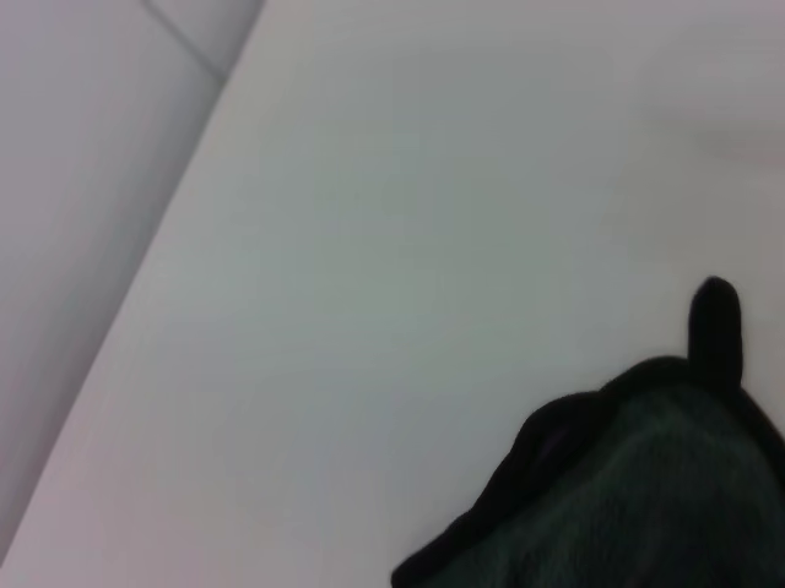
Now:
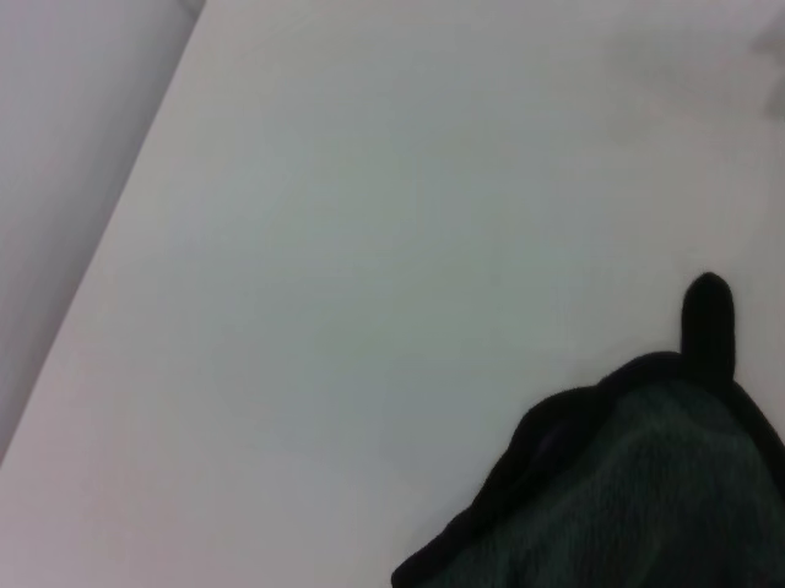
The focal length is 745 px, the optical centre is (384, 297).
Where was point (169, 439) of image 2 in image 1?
[171, 549]
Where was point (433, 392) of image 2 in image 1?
[449, 507]
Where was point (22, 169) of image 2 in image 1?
[32, 261]
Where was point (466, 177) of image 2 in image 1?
[482, 271]
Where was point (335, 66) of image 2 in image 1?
[348, 155]
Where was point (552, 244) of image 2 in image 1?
[574, 346]
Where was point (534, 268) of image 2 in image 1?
[555, 372]
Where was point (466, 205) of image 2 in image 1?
[482, 301]
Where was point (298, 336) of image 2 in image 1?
[307, 439]
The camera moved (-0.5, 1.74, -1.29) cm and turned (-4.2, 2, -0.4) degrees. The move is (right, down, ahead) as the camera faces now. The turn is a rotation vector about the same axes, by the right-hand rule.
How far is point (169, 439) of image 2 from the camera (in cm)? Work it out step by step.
Match in image 1: (171, 549)
Lens distortion: small
Corrected for the turn = (171, 549) rotated by (4.2, -2, 0.4) degrees = (146, 490)
Parallax in y = 490 - 439 = 51 px
Pixels from centre = 490 - 297 = 193 px
Depth = (focal length * move down - pixels from centre * move ahead) / parallax = (745 * 1.74 - 193 * (-1.29)) / 51 = (1296.3 - (-248.97)) / 51 = 1545.27 / 51 = 30.3 cm
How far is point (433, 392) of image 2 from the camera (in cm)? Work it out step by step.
Match in image 1: (449, 507)
Lens distortion: small
Corrected for the turn = (449, 507) rotated by (4.2, -2, 0.4) degrees = (421, 449)
Parallax in y = 449 - 392 = 57 px
Pixels from centre = 449 - 297 = 152 px
Depth = (focal length * move down - pixels from centre * move ahead) / parallax = (745 * 1.74 - 152 * (-1.29)) / 57 = (1296.3 - (-196.08)) / 57 = 1492.38 / 57 = 26.2 cm
